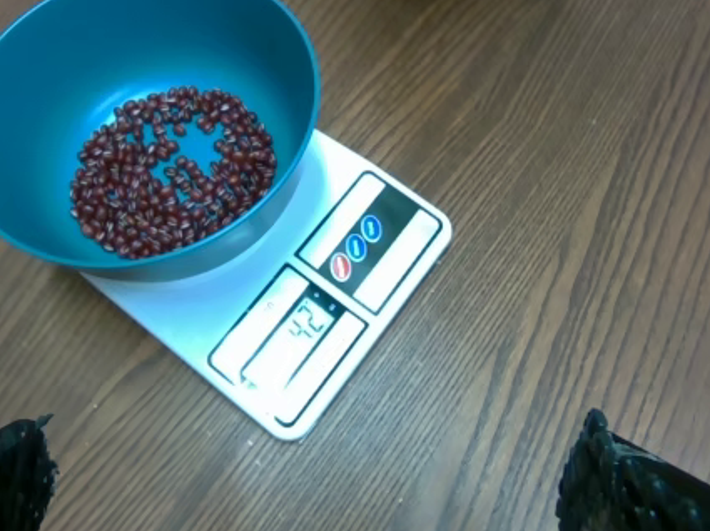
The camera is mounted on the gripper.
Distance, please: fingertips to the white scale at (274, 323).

The fingertips are 19.0 cm from the white scale at (274, 323).

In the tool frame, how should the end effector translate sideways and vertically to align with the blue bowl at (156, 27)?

The in-plane displacement from the gripper axis to the blue bowl at (156, 27) amounts to 8.8 cm left and 5.6 cm up.

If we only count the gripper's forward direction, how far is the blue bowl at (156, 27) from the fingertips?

About 25.4 cm along the axis.

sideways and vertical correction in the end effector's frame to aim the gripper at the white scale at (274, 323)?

The alignment correction needed for the white scale at (274, 323) in gripper coordinates is 2.1 cm left and 8.2 cm down.

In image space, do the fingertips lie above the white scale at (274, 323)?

No.

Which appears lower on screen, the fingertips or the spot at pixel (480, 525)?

In the camera image, the spot at pixel (480, 525) appears lower than the fingertips.

